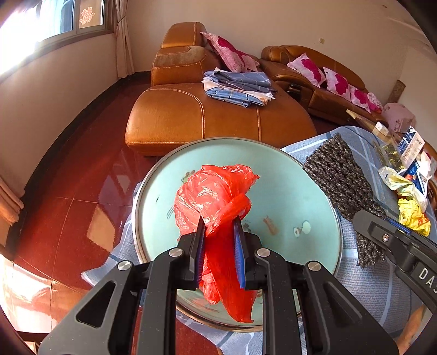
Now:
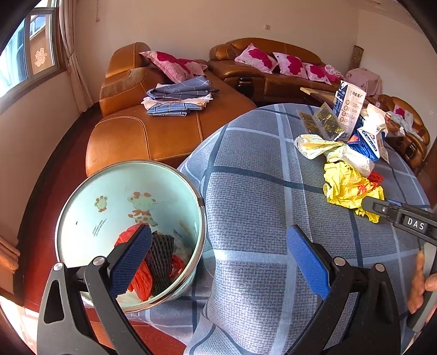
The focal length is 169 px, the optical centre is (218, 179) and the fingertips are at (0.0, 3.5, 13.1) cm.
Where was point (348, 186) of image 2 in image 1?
[413, 218]
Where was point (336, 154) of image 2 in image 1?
[409, 190]
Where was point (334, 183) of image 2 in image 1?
[408, 216]
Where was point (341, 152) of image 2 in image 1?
[411, 189]
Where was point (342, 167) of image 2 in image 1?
[413, 204]
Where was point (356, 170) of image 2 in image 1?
[420, 207]
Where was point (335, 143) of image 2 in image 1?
[408, 179]
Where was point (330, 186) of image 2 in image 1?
[405, 216]
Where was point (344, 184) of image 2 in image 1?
[412, 217]
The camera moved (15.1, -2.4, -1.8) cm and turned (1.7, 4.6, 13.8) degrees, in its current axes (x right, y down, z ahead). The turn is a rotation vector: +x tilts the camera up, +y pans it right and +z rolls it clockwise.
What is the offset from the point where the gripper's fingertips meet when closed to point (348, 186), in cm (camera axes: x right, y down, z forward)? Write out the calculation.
Same point in image 1: (413, 218)
Lens distortion: too large to triangulate
Depth by eye ≈ 17.0 cm
Right of the camera ≈ 16.6 cm
Down from the camera ≈ 0.9 cm
Offset = (right, down, depth) - fingertips = (16.6, 0.9, 17.0) - (0.0, 3.5, 13.1) = (16.6, -2.6, 3.9) cm
Would the fingertips close on that exact spot? no
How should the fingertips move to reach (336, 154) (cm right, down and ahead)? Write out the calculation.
Same point in image 1: (409, 190)
Lens distortion: too large to triangulate
Depth by eye ≈ 19.2 cm
Right of the camera ≈ 16.5 cm
Down from the camera ≈ -3.5 cm
Offset = (right, down, depth) - fingertips = (16.5, -3.5, 19.2) - (0.0, 3.5, 13.1) = (16.5, -7.0, 6.1) cm
Would the fingertips close on that exact spot? no
